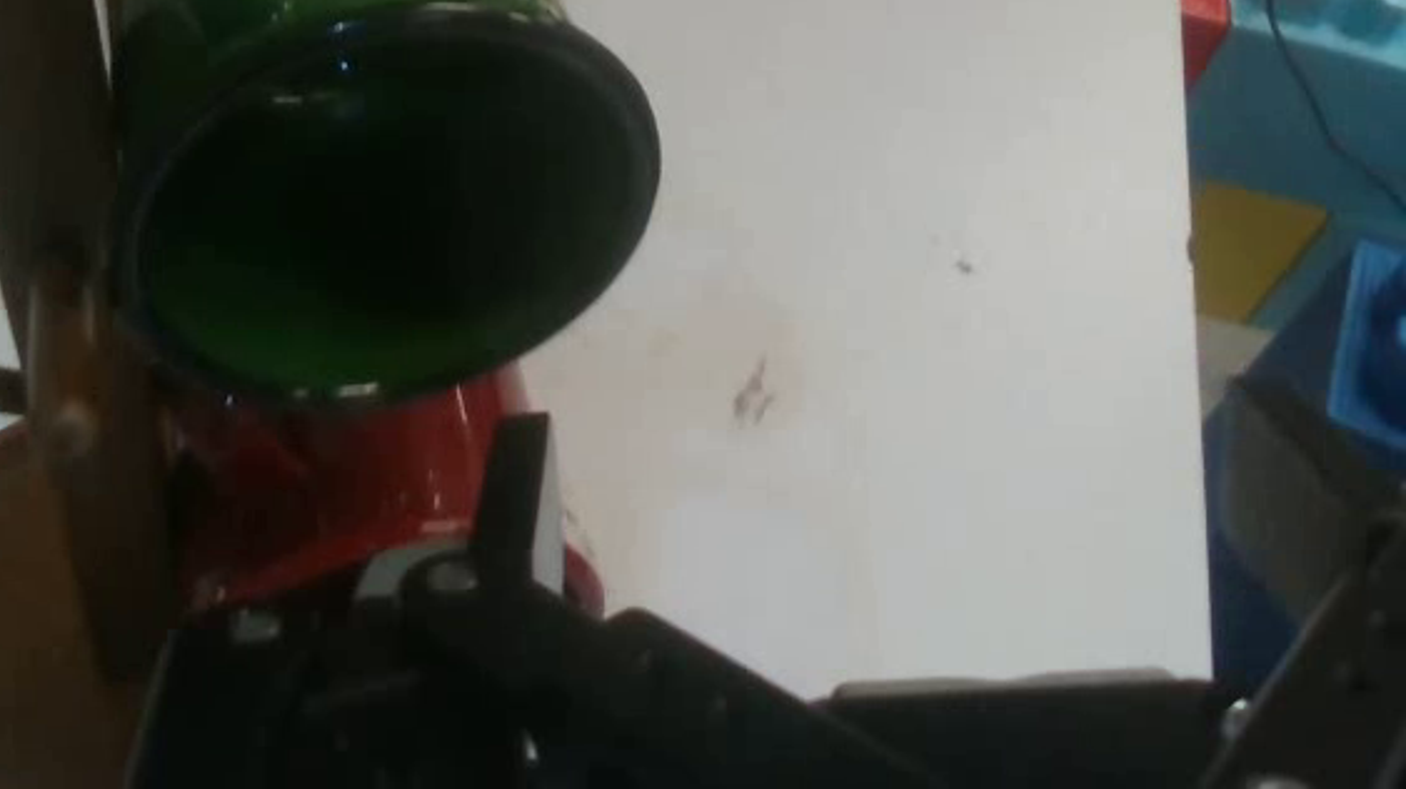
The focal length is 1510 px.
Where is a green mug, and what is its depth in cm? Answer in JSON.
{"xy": [388, 171], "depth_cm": 29.8}
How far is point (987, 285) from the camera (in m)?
0.553
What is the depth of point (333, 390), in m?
0.263
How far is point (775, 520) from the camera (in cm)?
47.8
